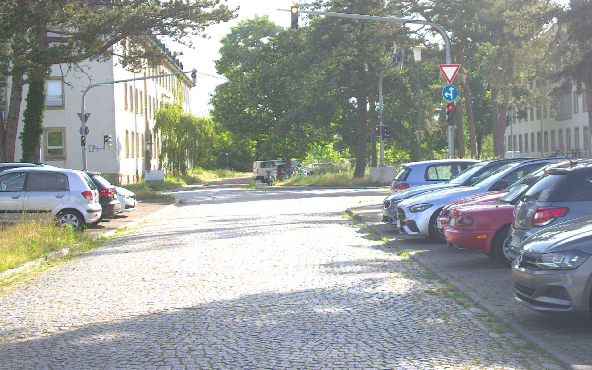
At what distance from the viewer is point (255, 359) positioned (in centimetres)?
808

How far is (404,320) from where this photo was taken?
10.2 metres

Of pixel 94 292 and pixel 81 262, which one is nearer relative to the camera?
pixel 94 292

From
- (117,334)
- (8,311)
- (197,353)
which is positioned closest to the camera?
(197,353)

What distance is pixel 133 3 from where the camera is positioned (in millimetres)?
45557

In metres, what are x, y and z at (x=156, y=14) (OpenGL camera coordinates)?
(-5.22, 6.31, -40.22)

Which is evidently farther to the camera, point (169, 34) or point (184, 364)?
point (169, 34)

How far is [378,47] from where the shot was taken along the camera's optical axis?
69.7m

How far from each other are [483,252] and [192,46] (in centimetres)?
3052

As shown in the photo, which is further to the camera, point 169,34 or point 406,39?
point 406,39

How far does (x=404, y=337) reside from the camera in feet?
29.9

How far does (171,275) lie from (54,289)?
1.65 m

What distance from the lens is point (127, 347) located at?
866cm

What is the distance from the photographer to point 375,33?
67.1 m

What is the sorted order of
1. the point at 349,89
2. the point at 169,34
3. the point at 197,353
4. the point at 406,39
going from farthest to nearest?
the point at 349,89
the point at 406,39
the point at 169,34
the point at 197,353

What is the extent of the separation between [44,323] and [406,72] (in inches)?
2187

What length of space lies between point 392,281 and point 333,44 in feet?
174

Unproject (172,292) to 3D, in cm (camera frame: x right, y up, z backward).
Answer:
(-144, -131, -1249)

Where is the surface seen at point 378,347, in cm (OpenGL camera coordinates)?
(69, -135, -863)

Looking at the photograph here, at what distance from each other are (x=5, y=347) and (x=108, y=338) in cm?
86

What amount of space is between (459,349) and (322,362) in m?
1.32

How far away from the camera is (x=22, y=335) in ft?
31.2

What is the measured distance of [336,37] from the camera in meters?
69.2
